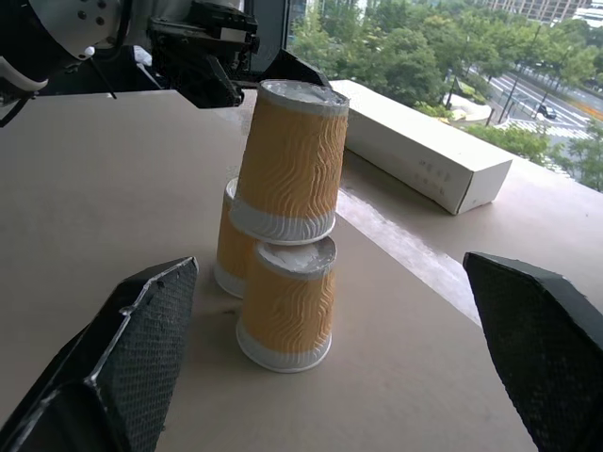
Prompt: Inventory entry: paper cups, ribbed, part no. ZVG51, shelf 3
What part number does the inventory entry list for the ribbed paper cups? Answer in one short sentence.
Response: The part number listed is ZVG51.

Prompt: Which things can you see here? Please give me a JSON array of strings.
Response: ["paper cups", "white box", "black gripper fingers", "robot arm", "tabletop", "trees", "road"]

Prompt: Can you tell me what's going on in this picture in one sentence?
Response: Upside-down orange-brown and grey paper cups are being stacked on a table by a robot arm, with a long white box behind them and trees and a road visible outside.

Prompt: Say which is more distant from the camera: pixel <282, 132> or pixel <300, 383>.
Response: pixel <300, 383>

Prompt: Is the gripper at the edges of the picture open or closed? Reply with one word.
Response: Open

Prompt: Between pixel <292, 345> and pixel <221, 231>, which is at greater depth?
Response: pixel <221, 231>

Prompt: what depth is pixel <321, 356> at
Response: approx. 10.4in

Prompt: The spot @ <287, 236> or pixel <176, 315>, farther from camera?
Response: the spot @ <287, 236>

